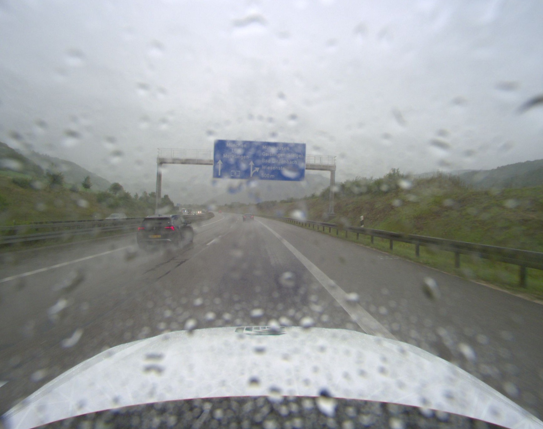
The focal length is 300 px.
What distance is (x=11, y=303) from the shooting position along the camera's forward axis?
16.3 feet

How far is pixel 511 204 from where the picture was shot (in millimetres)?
13730

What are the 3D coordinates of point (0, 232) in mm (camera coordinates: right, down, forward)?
(-11332, 730, 12088)

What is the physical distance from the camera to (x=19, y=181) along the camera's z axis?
53897 millimetres

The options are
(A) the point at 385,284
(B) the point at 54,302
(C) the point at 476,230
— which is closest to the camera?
(B) the point at 54,302

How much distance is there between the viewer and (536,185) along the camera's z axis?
14099mm

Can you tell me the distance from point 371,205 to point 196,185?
19583 mm

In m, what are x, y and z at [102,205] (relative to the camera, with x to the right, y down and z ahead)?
(-43.66, -2.28, 75.72)

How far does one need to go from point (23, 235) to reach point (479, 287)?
663 inches

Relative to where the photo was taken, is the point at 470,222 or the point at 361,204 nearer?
the point at 470,222

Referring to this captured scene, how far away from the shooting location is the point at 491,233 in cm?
1252

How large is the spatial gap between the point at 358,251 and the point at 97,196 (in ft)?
265

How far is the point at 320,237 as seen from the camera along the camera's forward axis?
3642 cm

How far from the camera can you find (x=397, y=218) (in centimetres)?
2203

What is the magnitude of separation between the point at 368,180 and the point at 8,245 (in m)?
39.3

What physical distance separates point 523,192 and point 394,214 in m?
10.1

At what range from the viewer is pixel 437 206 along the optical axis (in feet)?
63.9

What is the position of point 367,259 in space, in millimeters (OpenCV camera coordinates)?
(2997, 1383, 9773)

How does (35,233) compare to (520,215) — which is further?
(35,233)

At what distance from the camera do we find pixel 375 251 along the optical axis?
11346 millimetres

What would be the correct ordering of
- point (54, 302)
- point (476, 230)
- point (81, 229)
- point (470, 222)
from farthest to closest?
point (81, 229)
point (470, 222)
point (476, 230)
point (54, 302)

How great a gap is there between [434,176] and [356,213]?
7.99m

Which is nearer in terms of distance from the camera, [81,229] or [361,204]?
[81,229]
